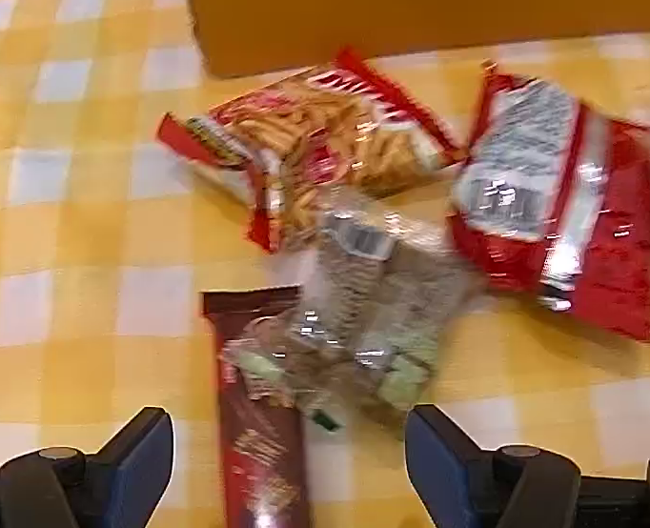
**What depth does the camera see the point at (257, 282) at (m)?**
0.265

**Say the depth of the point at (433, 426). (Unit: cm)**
12.7

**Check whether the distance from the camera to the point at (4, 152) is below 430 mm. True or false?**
True

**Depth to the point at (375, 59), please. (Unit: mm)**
321

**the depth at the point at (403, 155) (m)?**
0.260

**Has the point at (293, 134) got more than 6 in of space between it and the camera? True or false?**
True

